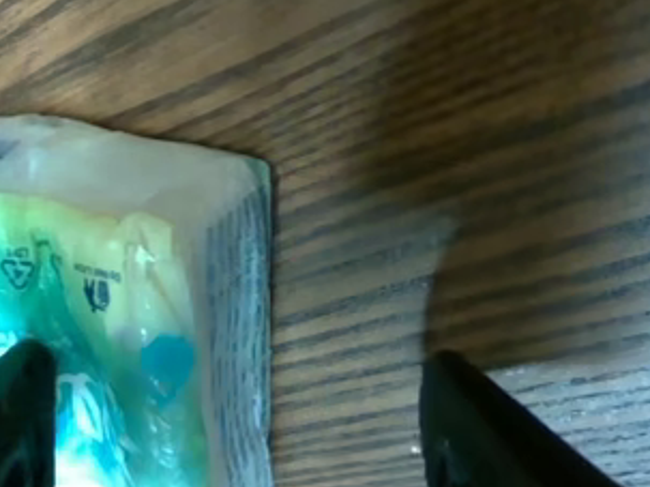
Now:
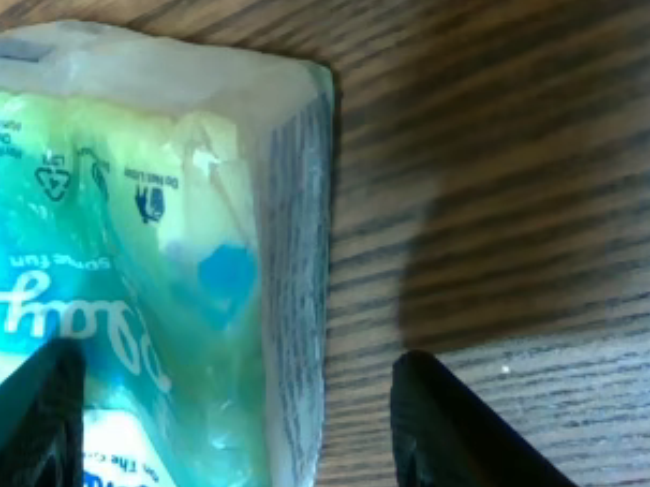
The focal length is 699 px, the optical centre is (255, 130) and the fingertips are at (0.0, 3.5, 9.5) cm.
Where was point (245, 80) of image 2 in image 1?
[184, 180]
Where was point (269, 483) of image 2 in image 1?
out of view
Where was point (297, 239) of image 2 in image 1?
[236, 319]
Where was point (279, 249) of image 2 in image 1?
[219, 332]
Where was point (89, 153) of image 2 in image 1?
[46, 245]
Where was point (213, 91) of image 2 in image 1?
[154, 191]
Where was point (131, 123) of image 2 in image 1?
[81, 222]
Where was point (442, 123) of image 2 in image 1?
[381, 221]
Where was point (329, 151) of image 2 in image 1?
[266, 237]
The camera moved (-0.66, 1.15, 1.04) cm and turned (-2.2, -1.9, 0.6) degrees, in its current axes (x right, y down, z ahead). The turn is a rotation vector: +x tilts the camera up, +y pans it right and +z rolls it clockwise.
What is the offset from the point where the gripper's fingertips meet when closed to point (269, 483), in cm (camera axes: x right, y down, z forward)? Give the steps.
Match in image 1: out of view, so can't triangulate
Estimated depth: about 9.1 cm
Right of the camera = (x - centre x) * depth / focal length = (269 - 255) * 9.1 / 699 = 0.2 cm
Down from the camera = (y - centre y) * depth / focal length = (483 - 130) * 9.1 / 699 = 4.6 cm
From the fingertips = (right, down, depth) - fingertips = (0.2, 4.6, 9.1) - (0.0, 3.5, 9.5) = (0.2, 1.1, -0.4) cm
Is that point where the fingertips would close? yes
